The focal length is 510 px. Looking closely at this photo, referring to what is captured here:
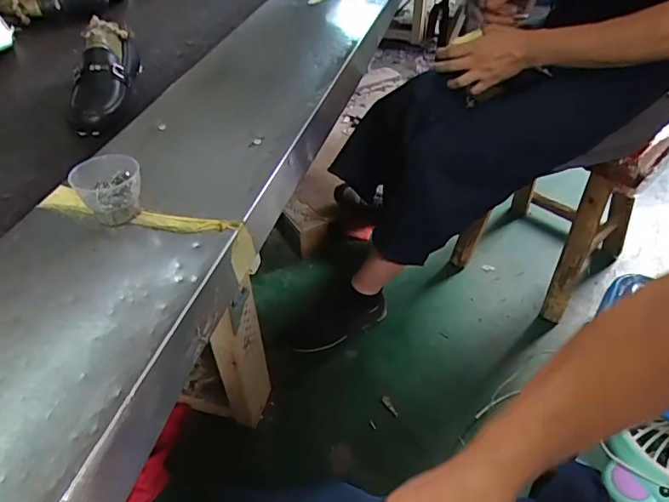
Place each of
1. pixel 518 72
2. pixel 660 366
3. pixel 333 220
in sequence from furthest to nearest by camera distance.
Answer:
pixel 333 220, pixel 518 72, pixel 660 366

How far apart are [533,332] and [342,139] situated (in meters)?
0.855

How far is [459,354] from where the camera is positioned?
1.222 m

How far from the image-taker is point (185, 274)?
463mm

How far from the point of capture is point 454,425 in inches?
43.16

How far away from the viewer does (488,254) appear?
1.430 meters

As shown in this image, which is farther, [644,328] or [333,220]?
[333,220]

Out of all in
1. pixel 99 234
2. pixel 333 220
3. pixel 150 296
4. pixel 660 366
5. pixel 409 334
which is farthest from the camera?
pixel 333 220

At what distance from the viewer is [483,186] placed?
1045 mm

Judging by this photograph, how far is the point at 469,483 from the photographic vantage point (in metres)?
0.353

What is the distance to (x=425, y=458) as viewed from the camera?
105.8 cm

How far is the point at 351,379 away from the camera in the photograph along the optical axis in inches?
45.64

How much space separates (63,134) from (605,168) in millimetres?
981

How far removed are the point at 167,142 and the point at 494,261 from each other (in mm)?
1014

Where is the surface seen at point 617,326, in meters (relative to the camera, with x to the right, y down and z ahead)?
(0.216, 0.057, 0.391)

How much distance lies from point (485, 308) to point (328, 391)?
0.469m

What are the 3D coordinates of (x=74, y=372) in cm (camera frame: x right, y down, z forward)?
(-20.0, 9.3, 39.4)

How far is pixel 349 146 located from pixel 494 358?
0.603 metres

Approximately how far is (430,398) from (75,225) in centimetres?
85.8

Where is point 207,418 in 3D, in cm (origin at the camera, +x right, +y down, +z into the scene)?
(-26.1, 34.3, 105.2)

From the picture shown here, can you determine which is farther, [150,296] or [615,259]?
[615,259]

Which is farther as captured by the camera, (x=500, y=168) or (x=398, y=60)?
(x=398, y=60)

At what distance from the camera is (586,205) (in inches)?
45.44
